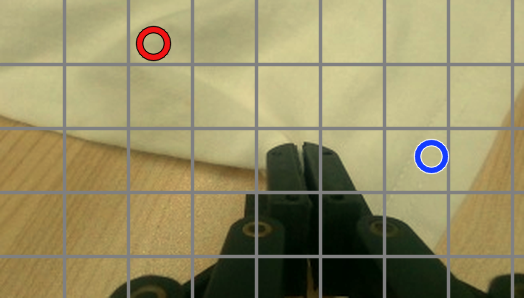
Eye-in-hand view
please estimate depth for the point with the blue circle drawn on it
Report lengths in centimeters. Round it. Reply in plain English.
Close to 10 centimetres.
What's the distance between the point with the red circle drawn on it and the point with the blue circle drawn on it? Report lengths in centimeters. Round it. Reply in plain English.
Close to 9 centimetres.
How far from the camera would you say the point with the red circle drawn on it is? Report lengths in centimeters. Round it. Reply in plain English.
11 centimetres.
